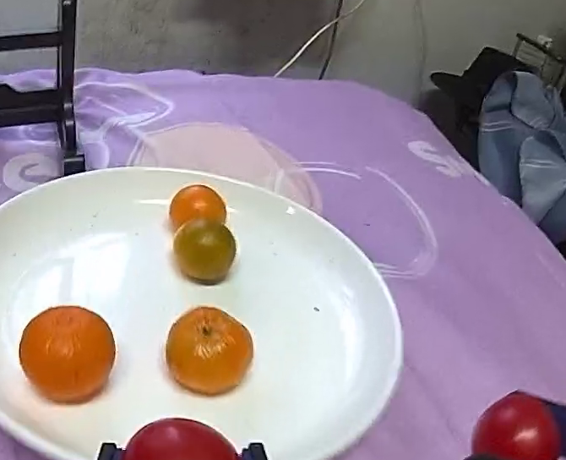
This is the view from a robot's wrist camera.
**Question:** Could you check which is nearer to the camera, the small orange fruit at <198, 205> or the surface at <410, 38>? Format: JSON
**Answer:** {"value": "small orange fruit at <198, 205>"}

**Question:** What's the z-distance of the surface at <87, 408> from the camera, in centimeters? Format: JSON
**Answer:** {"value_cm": 22.2}

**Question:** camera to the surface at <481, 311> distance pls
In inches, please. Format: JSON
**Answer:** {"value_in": 15.0}

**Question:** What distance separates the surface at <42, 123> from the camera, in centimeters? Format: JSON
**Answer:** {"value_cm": 41.3}

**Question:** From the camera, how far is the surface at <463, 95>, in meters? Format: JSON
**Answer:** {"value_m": 1.202}

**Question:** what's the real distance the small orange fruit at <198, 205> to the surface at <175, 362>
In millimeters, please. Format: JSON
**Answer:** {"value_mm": 129}

